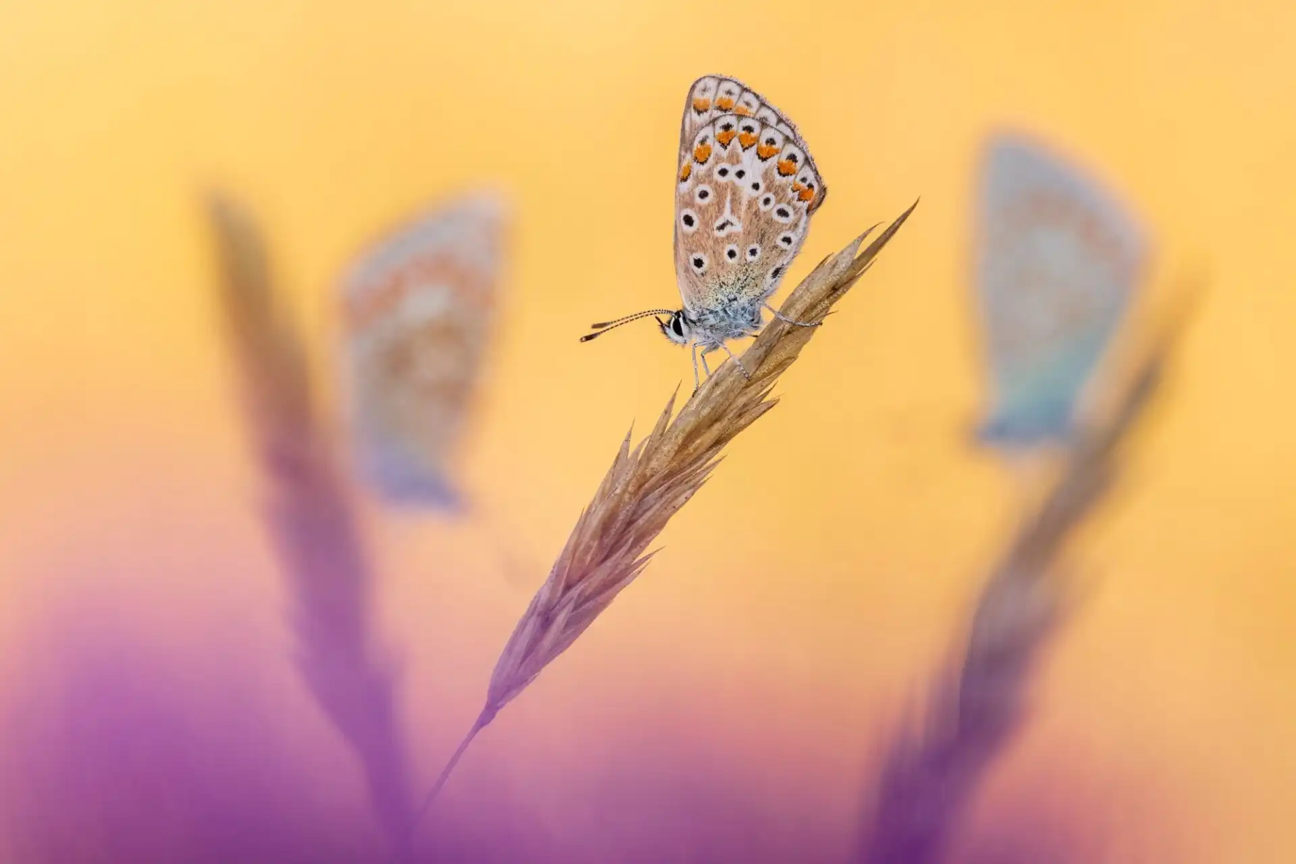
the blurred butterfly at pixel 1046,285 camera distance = 2.6 inches
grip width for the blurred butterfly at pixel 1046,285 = 0.4 inches
